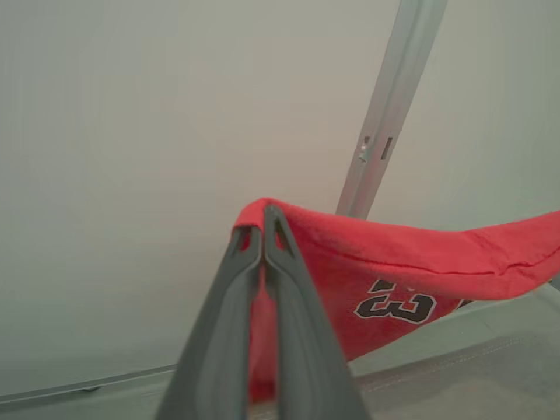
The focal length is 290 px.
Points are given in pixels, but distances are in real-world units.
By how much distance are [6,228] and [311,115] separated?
1.208ft

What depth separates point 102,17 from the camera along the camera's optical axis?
226 millimetres

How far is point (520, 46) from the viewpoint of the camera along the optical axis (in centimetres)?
42.3

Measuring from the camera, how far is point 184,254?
1.233 ft

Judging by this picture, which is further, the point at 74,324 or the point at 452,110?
the point at 452,110

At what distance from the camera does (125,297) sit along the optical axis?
1.229ft

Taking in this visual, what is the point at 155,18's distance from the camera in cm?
24.1

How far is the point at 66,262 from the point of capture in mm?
319

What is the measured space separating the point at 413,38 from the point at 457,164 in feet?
0.77

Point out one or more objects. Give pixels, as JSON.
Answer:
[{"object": "red garment", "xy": [404, 262]}]

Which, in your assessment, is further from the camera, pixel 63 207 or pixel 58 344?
pixel 58 344

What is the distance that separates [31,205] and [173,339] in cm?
29.7

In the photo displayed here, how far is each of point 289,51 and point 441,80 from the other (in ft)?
0.77

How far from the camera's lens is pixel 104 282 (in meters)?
0.35

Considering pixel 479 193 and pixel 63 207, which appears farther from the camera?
pixel 479 193

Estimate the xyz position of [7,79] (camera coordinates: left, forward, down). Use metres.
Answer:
(0.240, 0.218, -0.116)

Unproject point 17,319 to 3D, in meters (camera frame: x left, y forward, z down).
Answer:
(0.339, 0.330, 0.144)

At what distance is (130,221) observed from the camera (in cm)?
32.5
